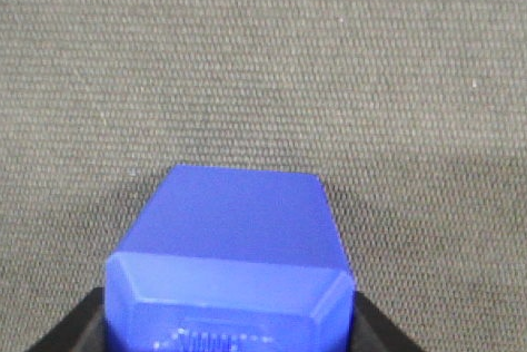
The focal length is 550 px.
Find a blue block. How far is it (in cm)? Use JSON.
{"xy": [230, 285], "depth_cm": 10.3}
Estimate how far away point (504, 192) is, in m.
0.164
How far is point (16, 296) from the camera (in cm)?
18.9
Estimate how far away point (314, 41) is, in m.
0.159
